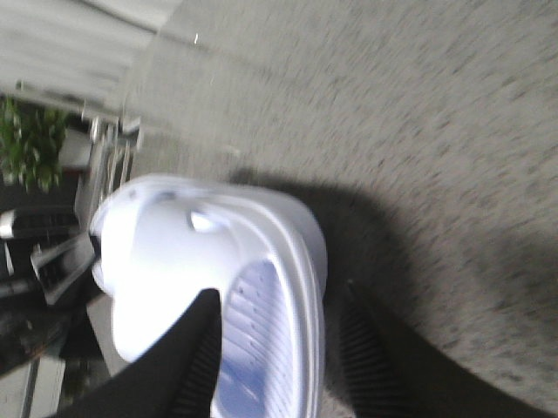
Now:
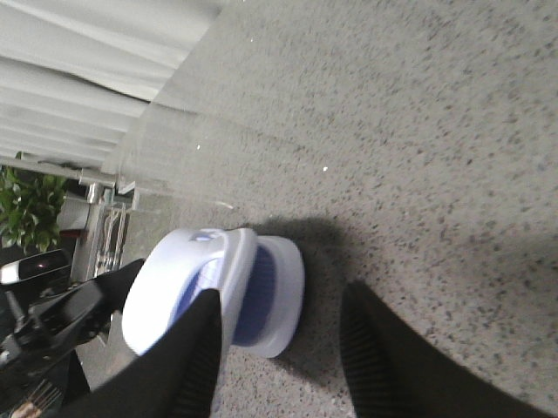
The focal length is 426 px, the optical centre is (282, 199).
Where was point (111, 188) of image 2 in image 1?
[114, 125]
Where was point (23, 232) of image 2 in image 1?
[24, 165]
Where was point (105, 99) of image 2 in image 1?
[109, 27]
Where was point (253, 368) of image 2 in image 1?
hidden
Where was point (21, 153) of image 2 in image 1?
[21, 82]
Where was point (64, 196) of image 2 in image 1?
[66, 131]
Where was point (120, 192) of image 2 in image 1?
[125, 128]
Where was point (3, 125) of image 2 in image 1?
[3, 50]
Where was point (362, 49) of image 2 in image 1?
out of view
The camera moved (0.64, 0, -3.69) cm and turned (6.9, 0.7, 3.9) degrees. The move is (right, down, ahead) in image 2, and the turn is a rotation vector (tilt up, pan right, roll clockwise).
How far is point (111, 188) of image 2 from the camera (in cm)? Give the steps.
Match in image 1: (114, 125)
Lens distortion: small
With the camera's turn undone = (114, 125) rotated by (-6.9, -0.7, -3.9) degrees = (107, 188)
Disparity in x = 107 - 111 = -4 px, too small to triangulate
Estimated depth: about 119.9 cm
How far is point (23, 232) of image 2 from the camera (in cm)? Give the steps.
Match in image 1: (24, 165)
Lens distortion: small
With the camera's turn undone = (24, 165) rotated by (-6.9, -0.7, -3.9) degrees = (17, 234)
Disparity in x = 17 - 23 = -6 px, too small to triangulate
Estimated depth: about 161.5 cm
